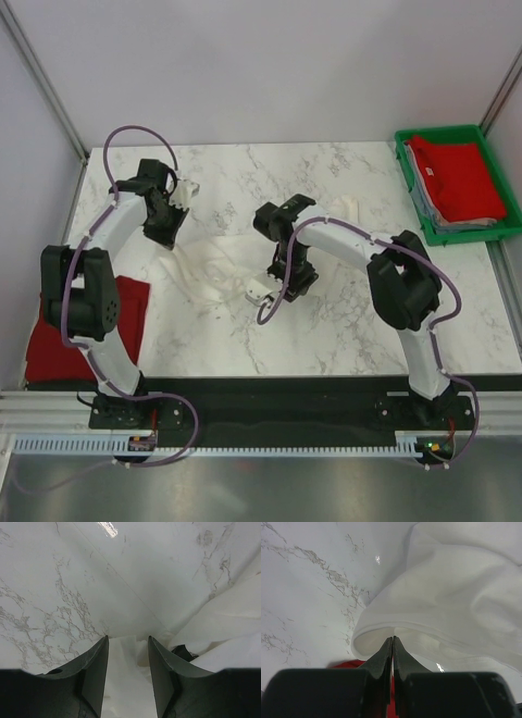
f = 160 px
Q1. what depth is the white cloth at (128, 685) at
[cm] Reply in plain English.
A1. Roughly 22 cm.

